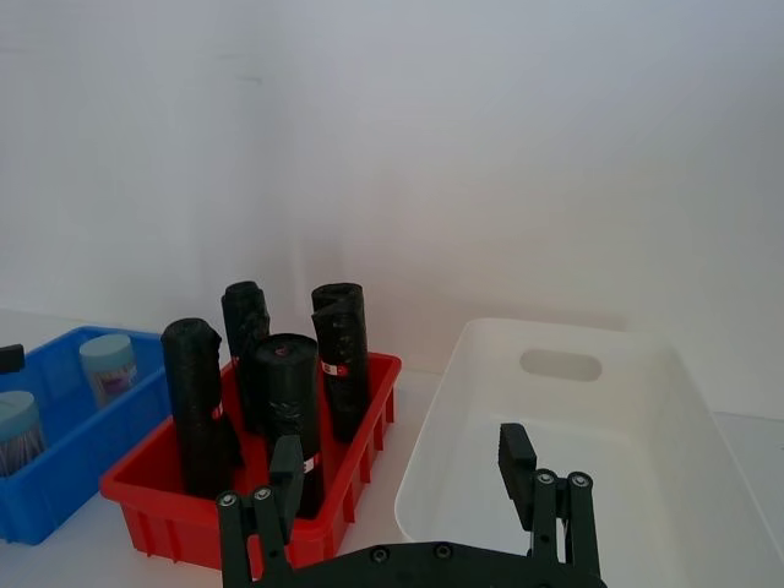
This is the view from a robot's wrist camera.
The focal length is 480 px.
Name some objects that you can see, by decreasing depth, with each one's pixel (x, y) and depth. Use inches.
black plastic bag roll: [246, 317], 17.7 in
black plastic bag roll: [338, 319], 16.9 in
blue plastic bin: [83, 441], 15.9 in
black plastic bag roll: [208, 447], 15.4 in
white plastic bin: [674, 507], 14.4 in
red plastic bin: [161, 520], 13.5 in
black plastic bag roll: [283, 379], 12.9 in

